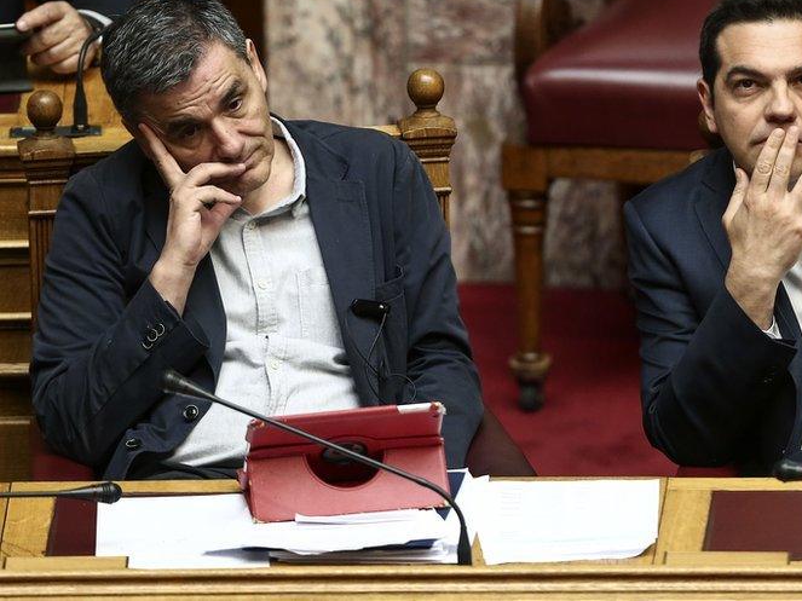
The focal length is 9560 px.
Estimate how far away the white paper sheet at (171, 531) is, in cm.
1110.8
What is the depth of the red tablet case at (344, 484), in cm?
1116.3
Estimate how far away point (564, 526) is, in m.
11.104
